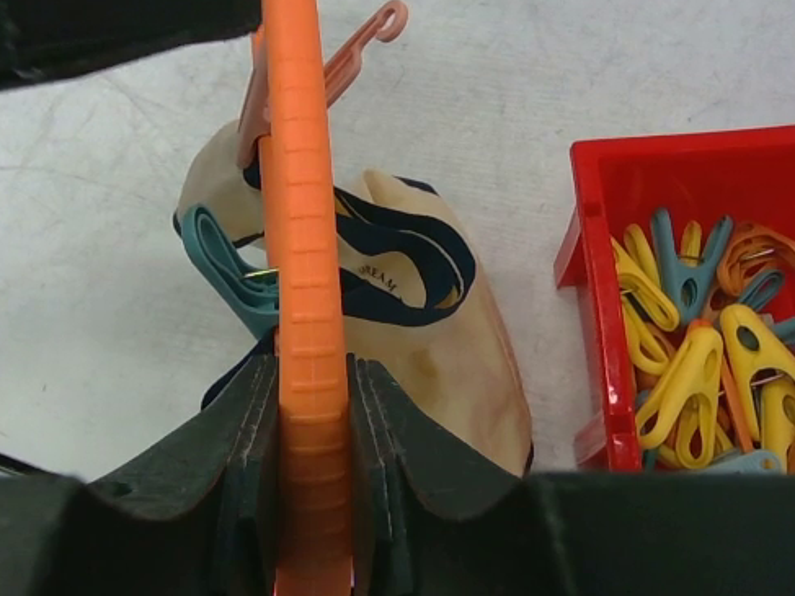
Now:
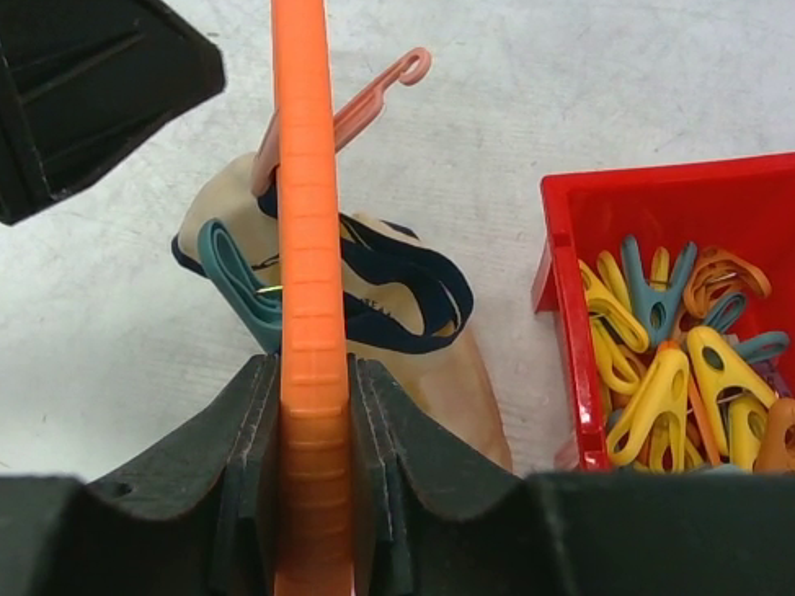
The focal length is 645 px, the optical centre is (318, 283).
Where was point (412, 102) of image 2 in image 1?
[431, 65]
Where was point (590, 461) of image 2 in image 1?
[617, 443]
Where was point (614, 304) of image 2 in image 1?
[643, 279]
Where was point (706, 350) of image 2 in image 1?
[740, 329]
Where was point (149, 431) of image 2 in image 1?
[152, 403]
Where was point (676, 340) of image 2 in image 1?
[707, 319]
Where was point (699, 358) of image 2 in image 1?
[733, 338]
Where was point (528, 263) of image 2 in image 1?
[551, 236]
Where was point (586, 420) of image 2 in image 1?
[615, 400]
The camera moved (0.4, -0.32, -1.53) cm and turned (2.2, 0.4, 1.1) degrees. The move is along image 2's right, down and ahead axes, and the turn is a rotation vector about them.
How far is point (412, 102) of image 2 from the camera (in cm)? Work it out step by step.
Same point in image 1: (431, 65)
Lens distortion: small
Without the rotation = (431, 65) rotated by (-2.2, -0.4, -1.1) degrees = (421, 90)
Parallax in y = 90 - 102 = -12 px
Pixels from centre = 90 - 283 = -193 px
Depth = (focal length · move down - pixels from centre · move ahead) / parallax = (645 · (-0.32) - (-193) · (-1.53)) / (-12) = (-206.4 - 295.29) / (-12) = -501.69 / (-12) = 41.8 cm
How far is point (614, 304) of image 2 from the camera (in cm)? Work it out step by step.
Same point in image 1: (643, 279)
Lens distortion: small
Without the rotation = (643, 279) rotated by (-2.2, -0.4, -1.1) degrees = (638, 298)
Parallax in x = 638 - 614 = 24 px
Pixels from centre = 638 - 318 = 320 px
Depth = (focal length · move right - pixels from centre · move ahead) / parallax = (645 · 0.4 - 320 · (-1.53)) / 24 = (258 - (-489.6)) / 24 = 747.6 / 24 = 31.2 cm
